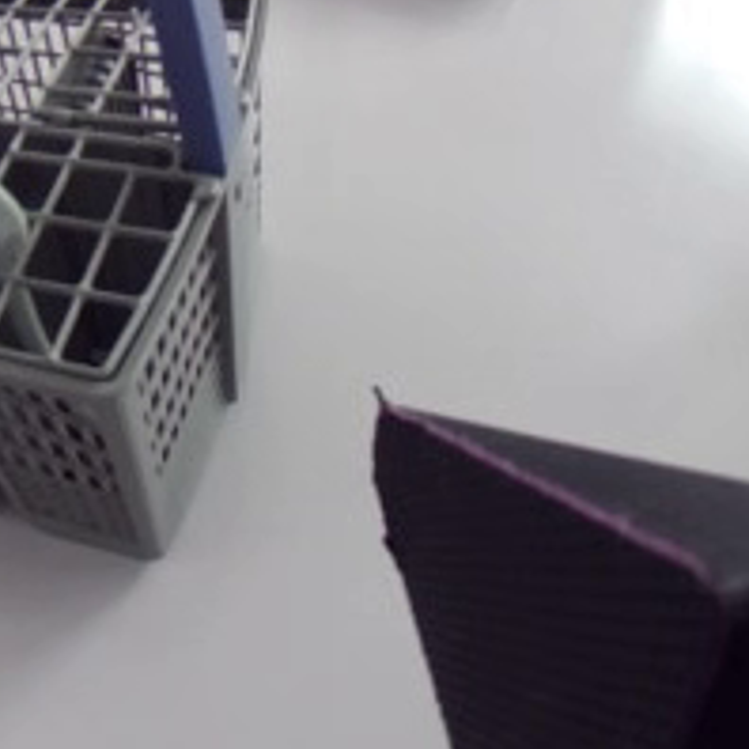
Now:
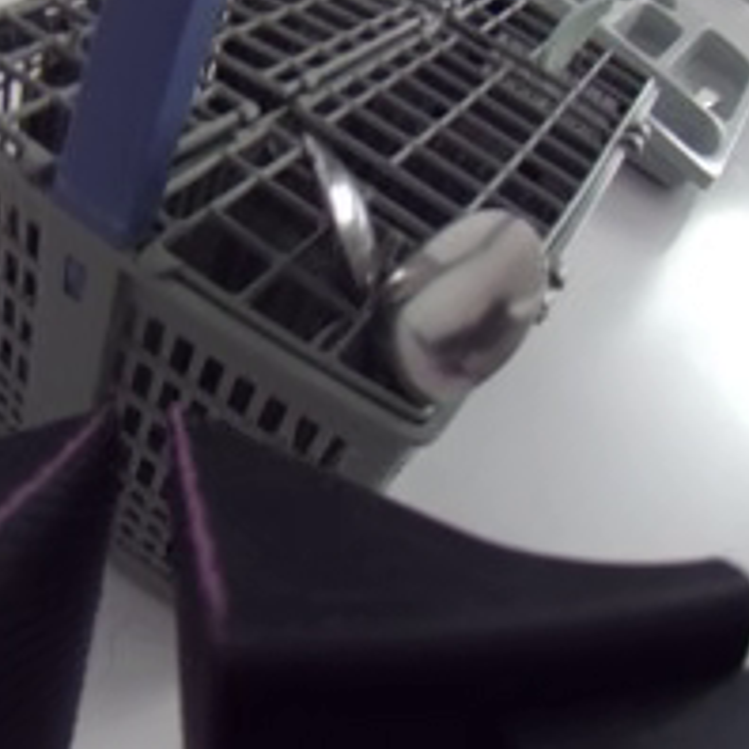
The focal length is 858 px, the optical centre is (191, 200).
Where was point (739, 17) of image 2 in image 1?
out of view
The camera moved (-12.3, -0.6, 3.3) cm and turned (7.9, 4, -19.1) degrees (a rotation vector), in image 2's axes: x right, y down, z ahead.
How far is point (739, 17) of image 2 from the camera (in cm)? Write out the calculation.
Same point in image 1: out of view, so can't triangulate
Depth ≈ 83.6 cm
